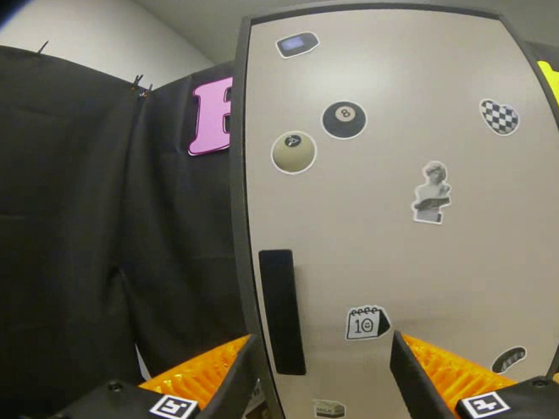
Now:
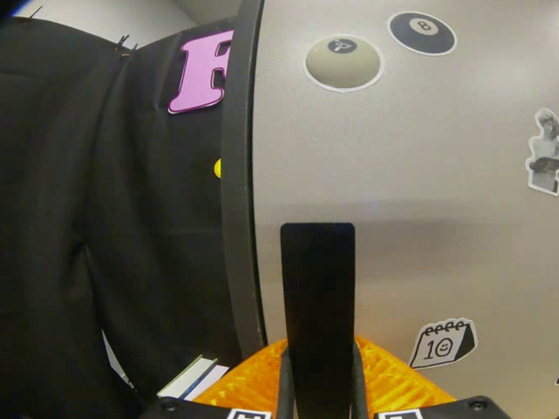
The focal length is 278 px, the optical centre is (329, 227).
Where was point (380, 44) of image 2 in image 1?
[315, 136]
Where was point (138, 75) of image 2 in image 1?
[157, 117]
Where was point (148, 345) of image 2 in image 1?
[176, 352]
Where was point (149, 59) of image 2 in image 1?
[165, 102]
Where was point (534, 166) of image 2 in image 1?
[419, 206]
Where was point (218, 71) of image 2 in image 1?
[227, 116]
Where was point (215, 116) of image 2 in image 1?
[229, 158]
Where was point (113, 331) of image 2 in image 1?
[145, 341]
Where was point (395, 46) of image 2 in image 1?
[324, 136]
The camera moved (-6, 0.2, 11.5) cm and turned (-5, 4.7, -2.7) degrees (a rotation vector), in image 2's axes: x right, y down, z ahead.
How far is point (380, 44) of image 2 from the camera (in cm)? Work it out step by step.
Same point in image 1: (315, 136)
Lens distortion: too large to triangulate
Depth by eye ≈ 13.2 cm
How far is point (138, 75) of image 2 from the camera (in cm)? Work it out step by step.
Same point in image 1: (157, 117)
Lens distortion: too large to triangulate
Depth by eye ≈ 63.6 cm
